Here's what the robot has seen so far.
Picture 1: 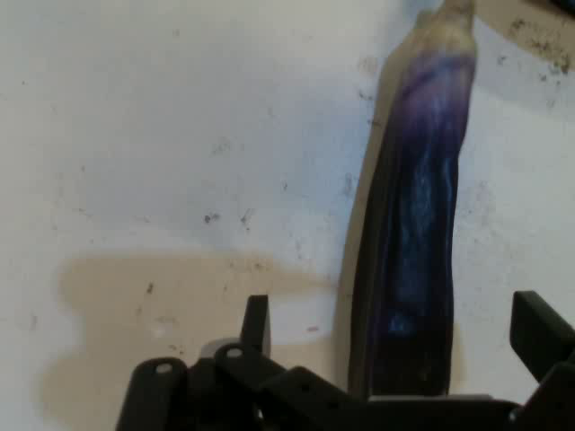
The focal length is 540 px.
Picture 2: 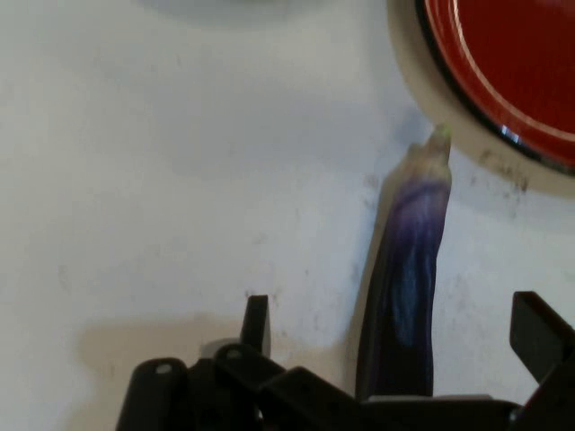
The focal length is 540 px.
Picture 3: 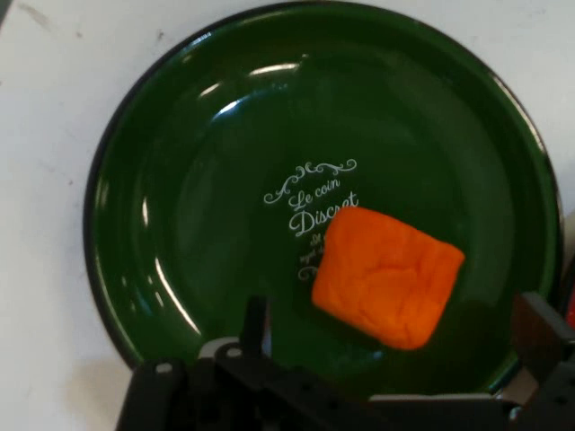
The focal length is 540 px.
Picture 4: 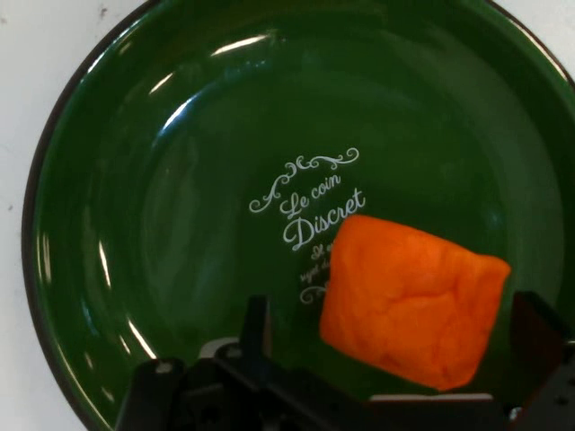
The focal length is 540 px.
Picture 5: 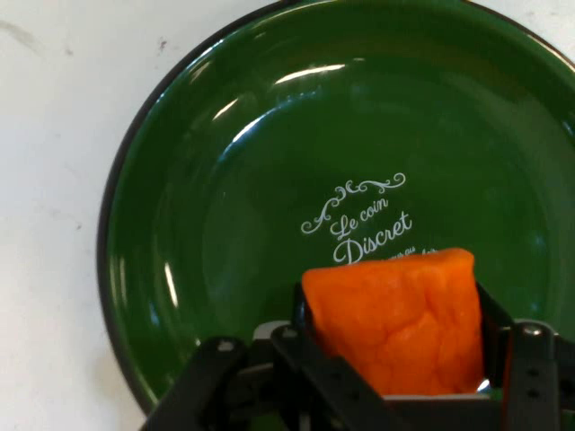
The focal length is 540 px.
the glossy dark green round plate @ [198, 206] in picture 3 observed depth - 28.5 centimeters
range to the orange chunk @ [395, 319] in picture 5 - 15.4 centimeters
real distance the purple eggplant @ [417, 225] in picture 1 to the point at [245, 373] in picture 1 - 11.8 centimeters
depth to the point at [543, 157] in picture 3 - 26.3 centimeters
